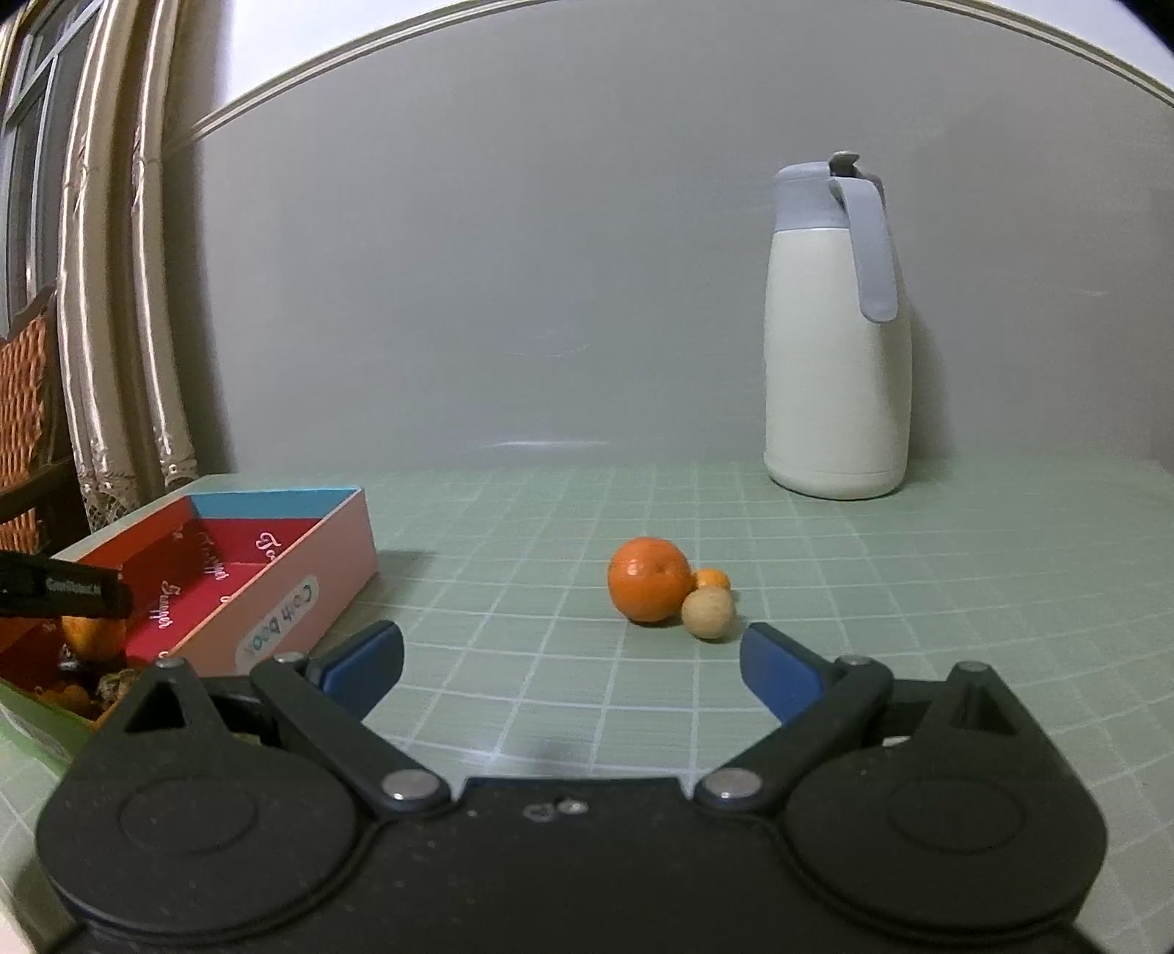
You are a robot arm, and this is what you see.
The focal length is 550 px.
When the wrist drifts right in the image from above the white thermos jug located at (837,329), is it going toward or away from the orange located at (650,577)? away from
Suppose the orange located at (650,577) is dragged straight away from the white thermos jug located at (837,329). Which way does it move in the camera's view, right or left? left
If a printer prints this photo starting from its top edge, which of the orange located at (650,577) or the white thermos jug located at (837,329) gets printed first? the white thermos jug
